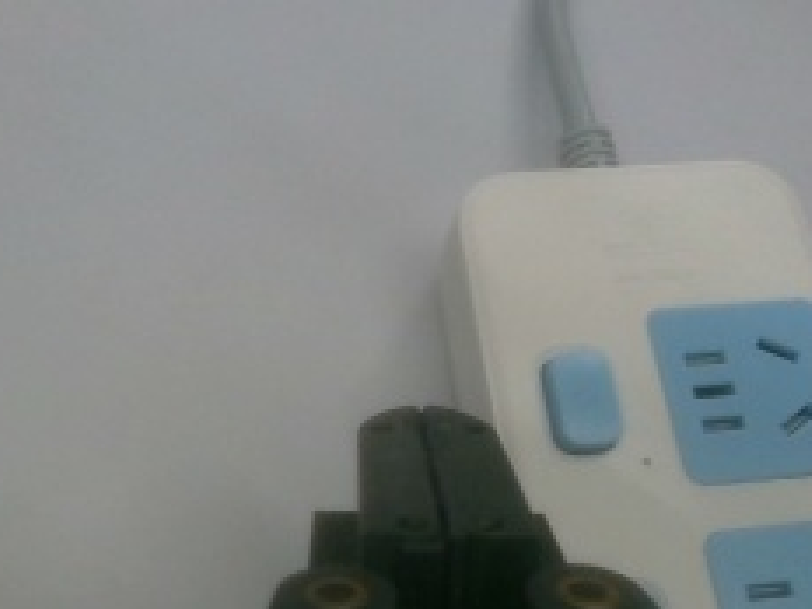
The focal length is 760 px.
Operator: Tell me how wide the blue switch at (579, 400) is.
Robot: 13 mm
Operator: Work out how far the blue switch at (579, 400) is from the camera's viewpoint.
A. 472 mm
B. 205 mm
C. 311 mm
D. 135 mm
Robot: D. 135 mm
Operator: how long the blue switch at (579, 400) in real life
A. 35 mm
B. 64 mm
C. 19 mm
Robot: C. 19 mm
